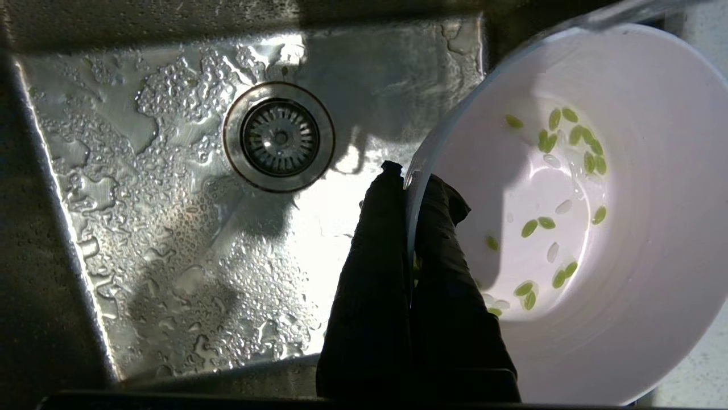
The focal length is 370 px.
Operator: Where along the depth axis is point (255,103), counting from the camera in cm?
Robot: 37.2 cm
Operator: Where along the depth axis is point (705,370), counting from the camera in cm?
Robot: 26.3 cm
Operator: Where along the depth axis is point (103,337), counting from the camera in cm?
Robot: 41.3 cm
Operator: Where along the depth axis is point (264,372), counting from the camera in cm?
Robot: 44.7 cm
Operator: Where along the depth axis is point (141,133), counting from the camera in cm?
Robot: 36.2 cm
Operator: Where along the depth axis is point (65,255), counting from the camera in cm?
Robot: 38.0 cm
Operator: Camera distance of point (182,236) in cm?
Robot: 39.4 cm
